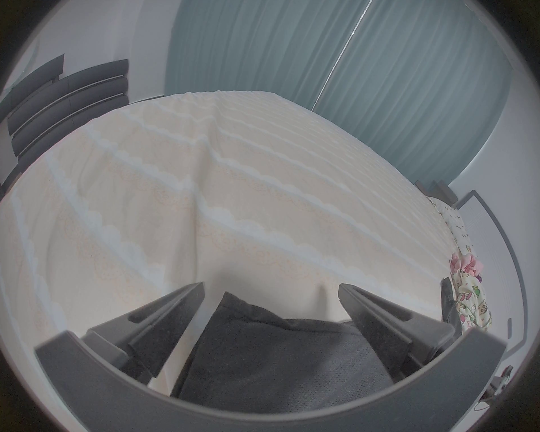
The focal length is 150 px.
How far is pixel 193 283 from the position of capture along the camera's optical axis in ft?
0.26

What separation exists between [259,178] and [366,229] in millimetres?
164

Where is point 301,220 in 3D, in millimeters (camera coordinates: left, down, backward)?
(-33, 5, -151)

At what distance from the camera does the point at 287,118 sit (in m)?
0.43

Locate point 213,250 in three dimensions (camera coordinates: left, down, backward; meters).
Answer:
(0.040, 0.025, -0.101)

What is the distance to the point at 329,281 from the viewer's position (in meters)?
0.12

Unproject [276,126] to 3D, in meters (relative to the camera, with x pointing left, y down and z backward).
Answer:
(-0.015, -0.213, -0.320)

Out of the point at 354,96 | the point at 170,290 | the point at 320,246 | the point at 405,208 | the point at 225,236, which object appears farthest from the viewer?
the point at 354,96

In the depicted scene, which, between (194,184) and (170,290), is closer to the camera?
(170,290)

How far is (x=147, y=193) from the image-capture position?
108mm

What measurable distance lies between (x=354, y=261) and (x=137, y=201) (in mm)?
219

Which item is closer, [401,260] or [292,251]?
[292,251]

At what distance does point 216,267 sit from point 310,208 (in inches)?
4.70

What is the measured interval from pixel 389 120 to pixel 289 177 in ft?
4.68

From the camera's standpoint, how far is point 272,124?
32.5 cm

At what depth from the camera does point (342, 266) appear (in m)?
0.13

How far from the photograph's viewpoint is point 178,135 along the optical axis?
17.6 cm

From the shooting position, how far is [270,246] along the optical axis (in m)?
0.12

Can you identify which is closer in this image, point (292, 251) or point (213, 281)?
point (213, 281)

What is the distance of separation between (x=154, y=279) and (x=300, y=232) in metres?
0.12

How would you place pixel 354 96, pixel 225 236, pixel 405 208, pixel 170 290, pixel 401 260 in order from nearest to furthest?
pixel 170 290 → pixel 225 236 → pixel 401 260 → pixel 405 208 → pixel 354 96

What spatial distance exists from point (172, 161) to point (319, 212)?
0.592 feet

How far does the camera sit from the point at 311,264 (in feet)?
0.40
